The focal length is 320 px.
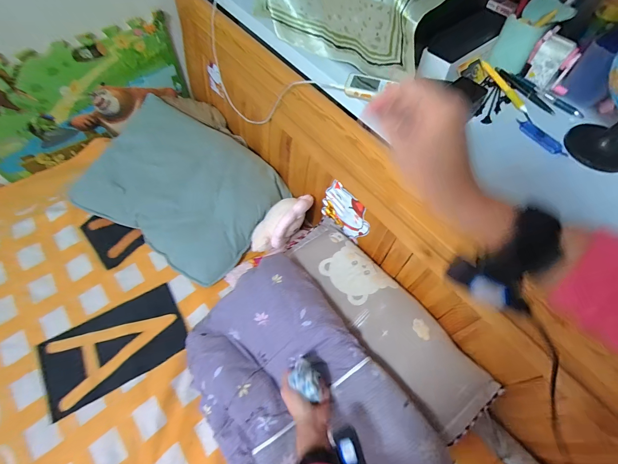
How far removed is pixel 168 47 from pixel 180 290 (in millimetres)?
767

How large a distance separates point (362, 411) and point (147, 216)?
2.189 ft

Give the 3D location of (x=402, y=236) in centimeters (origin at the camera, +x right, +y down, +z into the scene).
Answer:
(18.3, 0.8, 61.7)

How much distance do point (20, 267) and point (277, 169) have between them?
74.0 centimetres

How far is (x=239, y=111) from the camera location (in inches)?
35.91

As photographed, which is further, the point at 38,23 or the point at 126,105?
the point at 126,105

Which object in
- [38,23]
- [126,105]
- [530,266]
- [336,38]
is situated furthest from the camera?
[126,105]

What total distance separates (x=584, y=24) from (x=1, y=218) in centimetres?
133.8

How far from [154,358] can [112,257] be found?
0.29m

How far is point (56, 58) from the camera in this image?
0.84m

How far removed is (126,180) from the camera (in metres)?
0.84

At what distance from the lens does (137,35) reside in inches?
36.82

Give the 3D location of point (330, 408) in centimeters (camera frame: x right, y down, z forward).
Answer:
(3.8, 31.7, 57.1)

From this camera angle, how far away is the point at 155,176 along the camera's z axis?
0.83 m

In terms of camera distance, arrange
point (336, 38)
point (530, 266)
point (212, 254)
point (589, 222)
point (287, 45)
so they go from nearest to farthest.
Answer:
1. point (530, 266)
2. point (589, 222)
3. point (336, 38)
4. point (287, 45)
5. point (212, 254)

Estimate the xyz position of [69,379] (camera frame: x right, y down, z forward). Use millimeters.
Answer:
(-544, 336, 721)

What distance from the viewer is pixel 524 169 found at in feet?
1.74

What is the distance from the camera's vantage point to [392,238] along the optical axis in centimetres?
64.8

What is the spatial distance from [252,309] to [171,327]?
293mm

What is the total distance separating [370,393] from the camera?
1.818 ft

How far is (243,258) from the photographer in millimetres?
820

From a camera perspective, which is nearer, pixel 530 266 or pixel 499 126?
pixel 530 266

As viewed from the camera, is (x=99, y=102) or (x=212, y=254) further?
(x=99, y=102)
